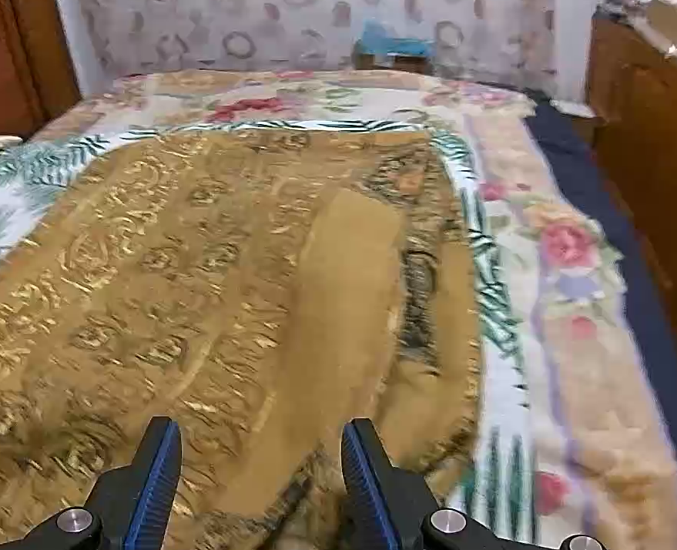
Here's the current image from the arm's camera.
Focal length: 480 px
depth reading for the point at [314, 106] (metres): 1.26
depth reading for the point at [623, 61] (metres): 1.49
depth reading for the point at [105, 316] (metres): 0.21
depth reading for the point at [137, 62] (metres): 2.06
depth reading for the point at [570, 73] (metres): 1.85
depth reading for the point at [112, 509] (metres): 0.08
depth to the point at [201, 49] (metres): 2.00
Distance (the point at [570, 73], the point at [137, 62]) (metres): 2.01
